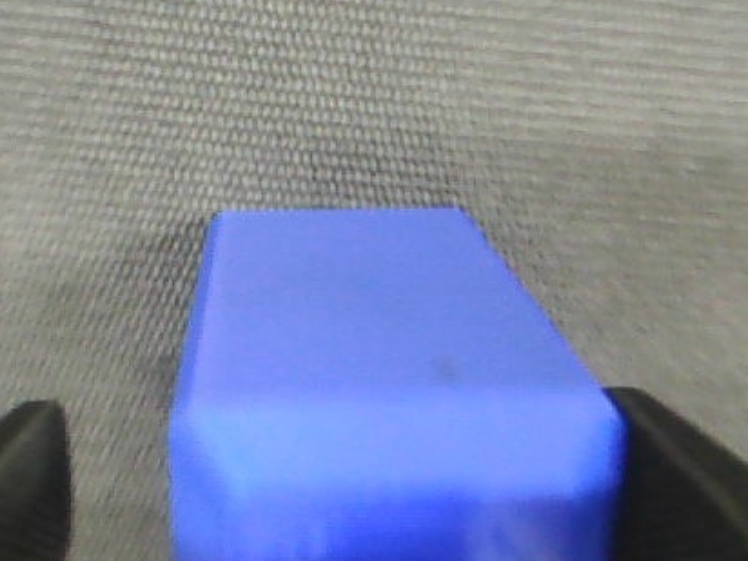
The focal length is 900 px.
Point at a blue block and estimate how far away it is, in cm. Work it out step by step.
Location: (396, 447)
Endpoints: (171, 455), (620, 455)
Size in the image = 620 - 171 = 449 px
Actual size: about 4.6 cm
Depth = focal length * actual size / size in the image = 900 * 4.6 / 449 = 9.2 cm
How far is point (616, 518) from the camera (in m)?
0.102
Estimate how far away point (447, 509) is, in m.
0.091
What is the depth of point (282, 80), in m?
0.147
